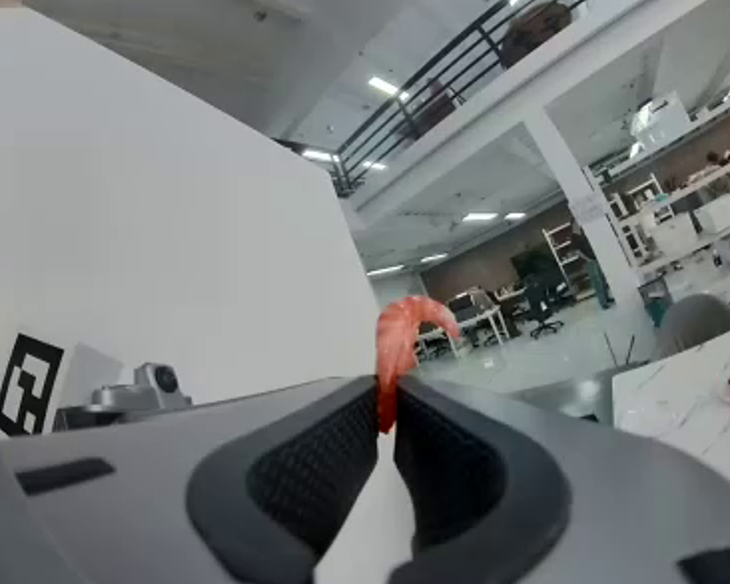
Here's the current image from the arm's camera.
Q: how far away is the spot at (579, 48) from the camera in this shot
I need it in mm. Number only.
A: 1608
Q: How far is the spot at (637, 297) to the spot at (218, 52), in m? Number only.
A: 5.58
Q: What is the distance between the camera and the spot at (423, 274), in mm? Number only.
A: 6517
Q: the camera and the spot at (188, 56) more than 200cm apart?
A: Yes.
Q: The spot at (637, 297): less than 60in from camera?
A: No.
